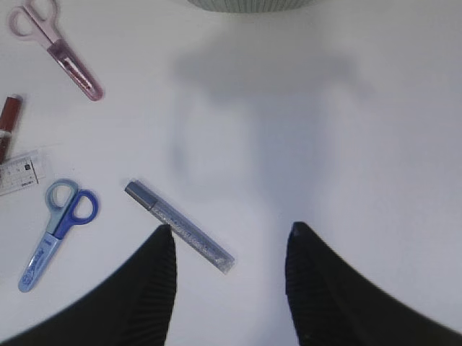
Ignoring sideways offset, the blue scissors near x=63, y=219 are ahead of the fingertips along the gripper's axis by 20.6cm.
Ignoring sideways offset, the pink scissors near x=44, y=32 are ahead of the fingertips along the gripper's axis by 28.0cm.
In the eye-in-hand camera, the up/down gap between the gripper's aim and the pink scissors near x=44, y=32 is 4.2cm up.
